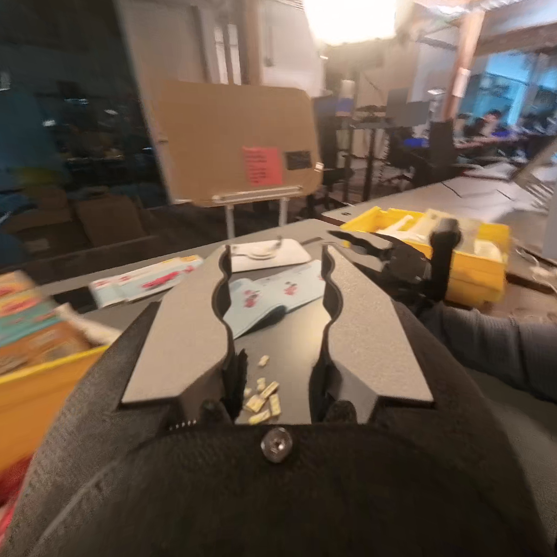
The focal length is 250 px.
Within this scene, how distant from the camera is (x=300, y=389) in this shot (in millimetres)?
323

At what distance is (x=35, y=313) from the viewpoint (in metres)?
0.365

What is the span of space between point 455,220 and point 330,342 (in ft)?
1.024

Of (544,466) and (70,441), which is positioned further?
(544,466)

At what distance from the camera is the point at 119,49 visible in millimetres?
3163

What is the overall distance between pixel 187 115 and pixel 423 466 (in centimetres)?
60.9

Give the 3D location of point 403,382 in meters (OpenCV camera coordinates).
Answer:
(0.033, 0.027, 0.066)

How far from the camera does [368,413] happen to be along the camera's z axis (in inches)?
2.58

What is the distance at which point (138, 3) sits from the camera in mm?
2925

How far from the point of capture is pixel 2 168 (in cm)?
319.4

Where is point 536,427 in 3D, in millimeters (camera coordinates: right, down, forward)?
(282, 162, 276)

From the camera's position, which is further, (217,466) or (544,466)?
(544,466)

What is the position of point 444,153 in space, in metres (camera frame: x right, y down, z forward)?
(1.349, -1.018, 2.009)

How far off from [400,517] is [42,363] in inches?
17.38

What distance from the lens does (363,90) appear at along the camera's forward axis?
3.973 metres

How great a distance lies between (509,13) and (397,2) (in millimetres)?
6043

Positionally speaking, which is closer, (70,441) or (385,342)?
(70,441)

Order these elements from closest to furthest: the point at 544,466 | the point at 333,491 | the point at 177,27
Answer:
the point at 333,491 < the point at 544,466 < the point at 177,27

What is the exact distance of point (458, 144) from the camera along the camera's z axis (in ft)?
11.664

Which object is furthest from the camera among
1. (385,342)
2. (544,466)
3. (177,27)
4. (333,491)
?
(177,27)

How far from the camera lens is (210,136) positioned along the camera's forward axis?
1.701ft

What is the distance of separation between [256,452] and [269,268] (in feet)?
1.836

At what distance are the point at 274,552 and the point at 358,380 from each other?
0.125 feet
